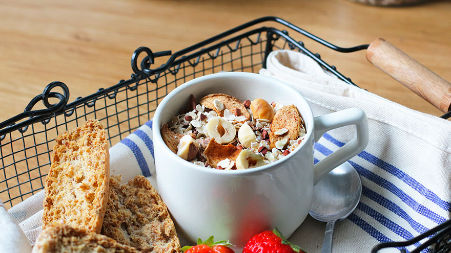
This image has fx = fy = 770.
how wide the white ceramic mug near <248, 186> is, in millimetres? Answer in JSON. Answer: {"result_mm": 93}
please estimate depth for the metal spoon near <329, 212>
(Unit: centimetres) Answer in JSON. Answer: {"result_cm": 44.1}
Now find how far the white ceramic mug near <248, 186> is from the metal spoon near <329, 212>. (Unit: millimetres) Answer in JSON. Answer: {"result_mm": 75}
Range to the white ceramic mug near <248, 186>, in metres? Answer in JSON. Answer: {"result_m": 0.384}
